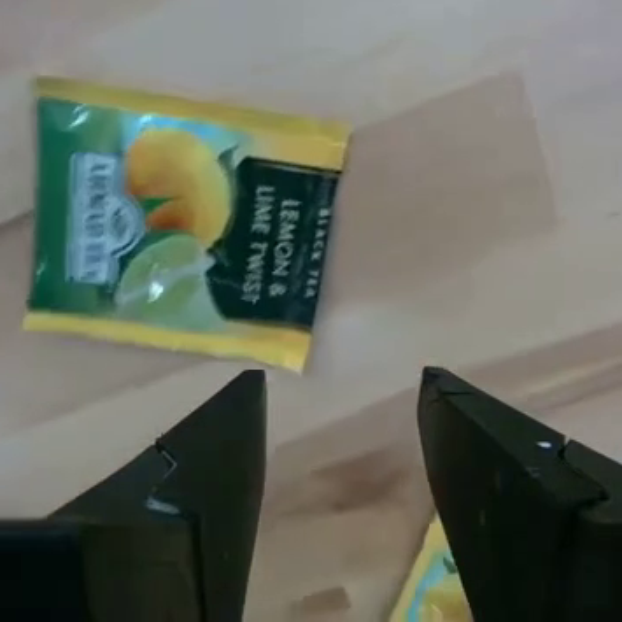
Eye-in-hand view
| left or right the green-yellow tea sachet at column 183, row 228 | Left |
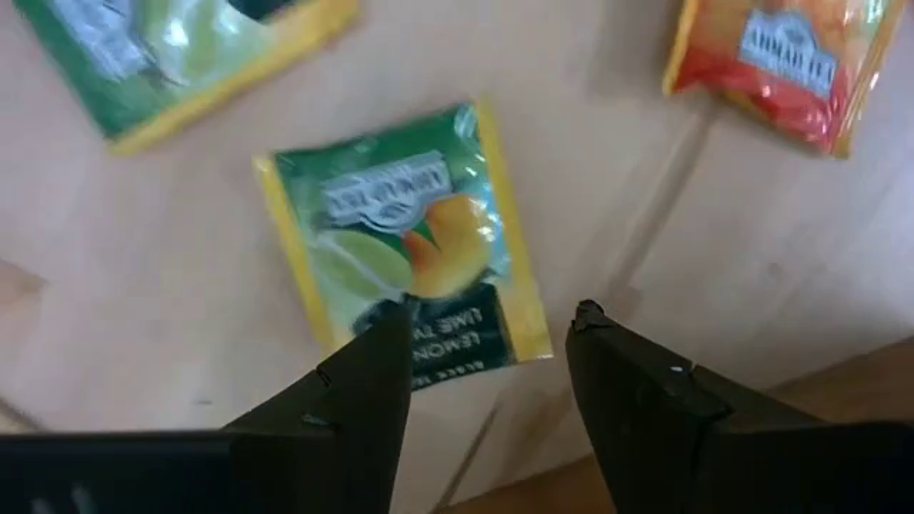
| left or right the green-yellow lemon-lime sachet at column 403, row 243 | Left |
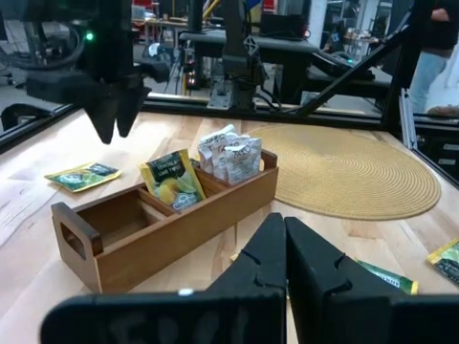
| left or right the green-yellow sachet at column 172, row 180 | Left |
